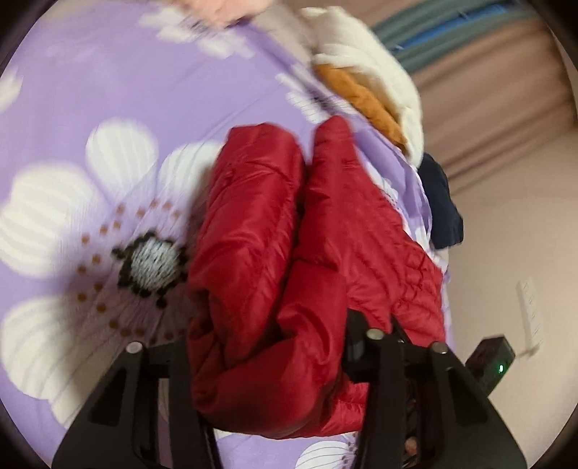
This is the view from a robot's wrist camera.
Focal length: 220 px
Depth comparison of the spot at [166, 117] and the spot at [309, 137]: the farther is the spot at [309, 137].
As far as I can tell, the spot at [476, 266] is ninety-two centimetres from the camera.
Of the two, the spot at [189, 238] and the spot at [263, 285], the one nearest the camera is the spot at [263, 285].
The camera is separated from the spot at [168, 274] by thirteen centimetres.
Seen from the camera, the spot at [394, 96] lies at a depth of forty-four centimetres.
